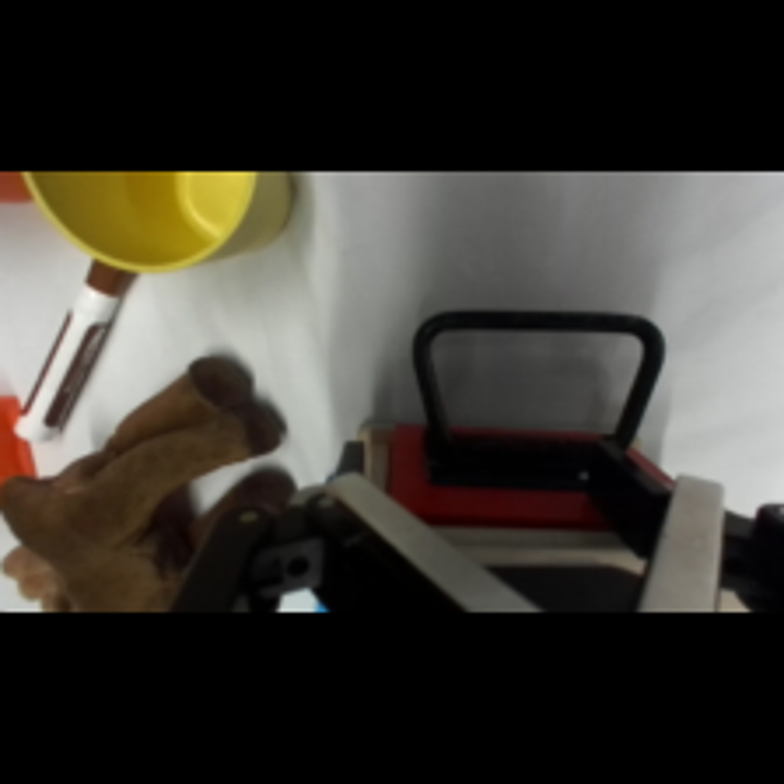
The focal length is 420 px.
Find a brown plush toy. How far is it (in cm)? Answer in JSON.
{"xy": [141, 498], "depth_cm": 20.0}
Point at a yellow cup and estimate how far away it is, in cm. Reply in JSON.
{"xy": [159, 215], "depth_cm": 20.0}
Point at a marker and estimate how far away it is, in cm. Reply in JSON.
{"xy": [78, 351], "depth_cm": 22.9}
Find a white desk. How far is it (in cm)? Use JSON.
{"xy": [526, 246], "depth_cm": 21.0}
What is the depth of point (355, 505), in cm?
9.9
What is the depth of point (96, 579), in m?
0.203
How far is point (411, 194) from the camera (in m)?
0.207
